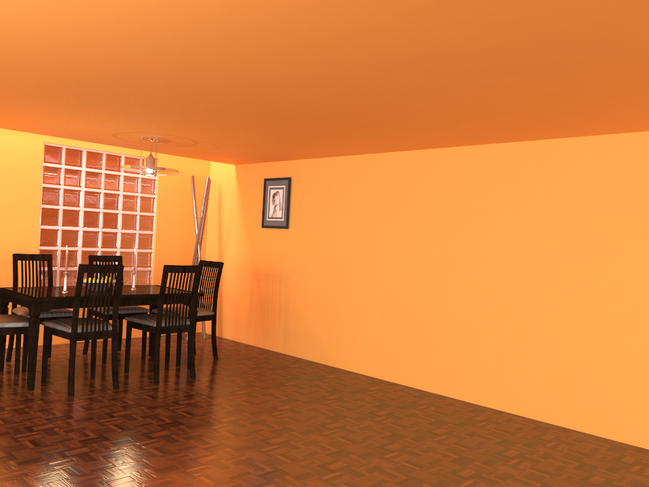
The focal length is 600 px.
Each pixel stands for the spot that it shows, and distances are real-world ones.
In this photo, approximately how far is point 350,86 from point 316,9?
877 mm

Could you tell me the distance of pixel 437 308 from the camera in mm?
4191

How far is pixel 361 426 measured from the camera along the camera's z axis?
3.34 metres

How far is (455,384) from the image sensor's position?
160 inches

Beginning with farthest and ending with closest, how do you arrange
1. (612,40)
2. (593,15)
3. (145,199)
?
(145,199) > (612,40) > (593,15)

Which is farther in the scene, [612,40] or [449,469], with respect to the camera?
[449,469]

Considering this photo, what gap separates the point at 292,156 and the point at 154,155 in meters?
1.52

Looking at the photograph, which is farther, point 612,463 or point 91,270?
point 91,270

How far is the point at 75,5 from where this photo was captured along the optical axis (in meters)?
1.87

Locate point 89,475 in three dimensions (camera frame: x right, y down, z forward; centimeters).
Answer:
(-97, 96, 247)

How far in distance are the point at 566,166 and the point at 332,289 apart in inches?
81.9

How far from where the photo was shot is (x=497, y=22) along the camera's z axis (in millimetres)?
1831

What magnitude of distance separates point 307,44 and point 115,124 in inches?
88.6

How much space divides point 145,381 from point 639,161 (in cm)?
334

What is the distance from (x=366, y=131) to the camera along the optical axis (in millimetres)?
3738

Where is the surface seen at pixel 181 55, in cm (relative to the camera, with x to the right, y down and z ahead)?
(-56, -73, 233)

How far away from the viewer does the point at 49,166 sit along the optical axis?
5066 millimetres

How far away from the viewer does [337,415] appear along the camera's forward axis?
139 inches

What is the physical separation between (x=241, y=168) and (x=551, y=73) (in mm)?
3888

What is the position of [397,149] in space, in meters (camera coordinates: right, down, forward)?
(0.53, -0.68, 4.36)

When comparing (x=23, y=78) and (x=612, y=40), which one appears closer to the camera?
(x=612, y=40)

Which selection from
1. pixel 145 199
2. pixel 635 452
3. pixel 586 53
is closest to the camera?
pixel 586 53

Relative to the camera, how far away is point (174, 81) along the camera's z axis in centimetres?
275
